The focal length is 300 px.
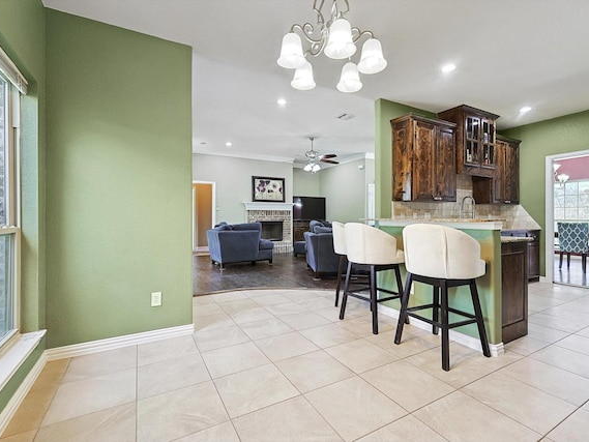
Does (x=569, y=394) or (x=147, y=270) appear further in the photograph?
(x=147, y=270)

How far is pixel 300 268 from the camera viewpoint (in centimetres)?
602

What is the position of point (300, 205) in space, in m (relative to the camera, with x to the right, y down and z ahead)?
(0.21, -0.51, 9.85)

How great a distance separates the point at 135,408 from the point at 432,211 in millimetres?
4314

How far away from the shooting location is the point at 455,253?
2.11 metres

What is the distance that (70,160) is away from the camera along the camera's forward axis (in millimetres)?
2297

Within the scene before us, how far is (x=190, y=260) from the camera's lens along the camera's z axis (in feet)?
8.94

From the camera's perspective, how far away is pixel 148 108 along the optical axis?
2.55 metres

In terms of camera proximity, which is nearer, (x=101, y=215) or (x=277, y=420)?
(x=277, y=420)

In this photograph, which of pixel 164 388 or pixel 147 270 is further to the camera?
pixel 147 270

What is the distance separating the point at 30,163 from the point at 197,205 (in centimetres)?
653

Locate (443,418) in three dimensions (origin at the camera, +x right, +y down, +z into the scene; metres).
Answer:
(0.78, 1.04, 1.57)

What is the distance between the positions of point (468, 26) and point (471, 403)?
109 inches

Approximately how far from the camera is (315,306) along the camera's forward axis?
11.5 ft

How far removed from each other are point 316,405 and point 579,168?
917 cm

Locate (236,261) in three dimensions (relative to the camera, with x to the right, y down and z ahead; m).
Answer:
(-1.14, 0.80, 6.00)

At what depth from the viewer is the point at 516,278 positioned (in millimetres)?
2525

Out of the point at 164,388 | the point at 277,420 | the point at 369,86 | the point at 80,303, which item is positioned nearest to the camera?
the point at 277,420

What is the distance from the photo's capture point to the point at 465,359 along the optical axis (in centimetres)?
223

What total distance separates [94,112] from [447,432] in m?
3.10

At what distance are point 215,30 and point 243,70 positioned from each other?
2.79 ft

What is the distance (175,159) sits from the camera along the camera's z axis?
2658 mm

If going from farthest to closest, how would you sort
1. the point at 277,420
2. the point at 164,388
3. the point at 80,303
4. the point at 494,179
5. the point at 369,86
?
the point at 494,179 → the point at 369,86 → the point at 80,303 → the point at 164,388 → the point at 277,420
